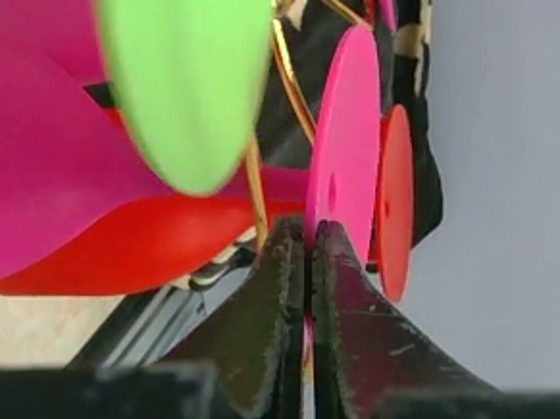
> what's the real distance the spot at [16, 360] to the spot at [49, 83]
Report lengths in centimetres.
about 48.1 cm
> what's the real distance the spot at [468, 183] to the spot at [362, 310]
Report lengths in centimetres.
about 67.5 cm
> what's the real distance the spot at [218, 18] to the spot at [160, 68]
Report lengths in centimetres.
about 2.2 cm
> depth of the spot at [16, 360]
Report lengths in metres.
about 0.609 m
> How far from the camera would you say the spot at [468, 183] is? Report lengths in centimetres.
about 74.8 cm
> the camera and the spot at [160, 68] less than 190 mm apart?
yes
